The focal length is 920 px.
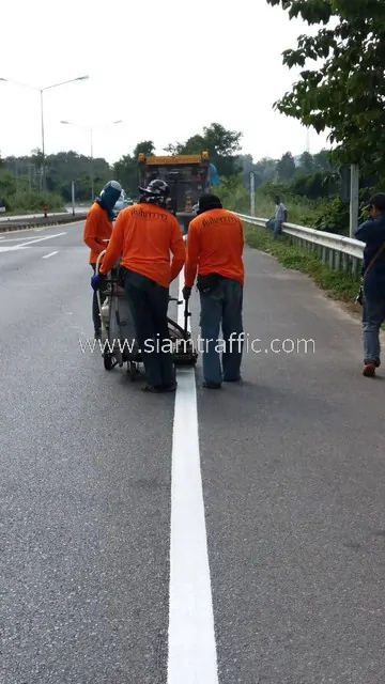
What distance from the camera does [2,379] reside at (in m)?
8.24

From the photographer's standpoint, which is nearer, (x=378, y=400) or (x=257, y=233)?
(x=378, y=400)

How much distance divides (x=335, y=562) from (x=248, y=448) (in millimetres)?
1938

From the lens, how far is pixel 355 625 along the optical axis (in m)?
3.54

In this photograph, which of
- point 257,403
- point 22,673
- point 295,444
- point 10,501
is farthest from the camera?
point 257,403

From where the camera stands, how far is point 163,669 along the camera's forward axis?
3227 millimetres

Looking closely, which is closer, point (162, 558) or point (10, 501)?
point (162, 558)

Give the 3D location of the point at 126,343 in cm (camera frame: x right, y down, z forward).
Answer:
(-58, 1, 812)

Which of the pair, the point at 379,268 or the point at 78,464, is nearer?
the point at 78,464

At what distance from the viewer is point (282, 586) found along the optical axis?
12.8 ft

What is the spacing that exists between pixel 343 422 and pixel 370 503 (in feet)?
6.06

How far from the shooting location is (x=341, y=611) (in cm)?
366

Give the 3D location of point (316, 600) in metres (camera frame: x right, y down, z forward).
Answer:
(0.51, 1.06, 3.76)

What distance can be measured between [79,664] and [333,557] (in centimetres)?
144

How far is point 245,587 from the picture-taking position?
388 centimetres

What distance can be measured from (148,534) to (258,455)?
1.55 m

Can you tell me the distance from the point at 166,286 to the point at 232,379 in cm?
111

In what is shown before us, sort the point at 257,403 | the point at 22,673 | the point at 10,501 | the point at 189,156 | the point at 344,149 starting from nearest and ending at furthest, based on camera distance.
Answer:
the point at 22,673 → the point at 10,501 → the point at 257,403 → the point at 344,149 → the point at 189,156

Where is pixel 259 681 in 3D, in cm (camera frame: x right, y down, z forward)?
(23, 116, 314)

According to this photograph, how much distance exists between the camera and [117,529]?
4555 mm

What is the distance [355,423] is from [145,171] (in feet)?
82.2

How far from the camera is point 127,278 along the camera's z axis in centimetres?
778

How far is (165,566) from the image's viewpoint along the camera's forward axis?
4.09m
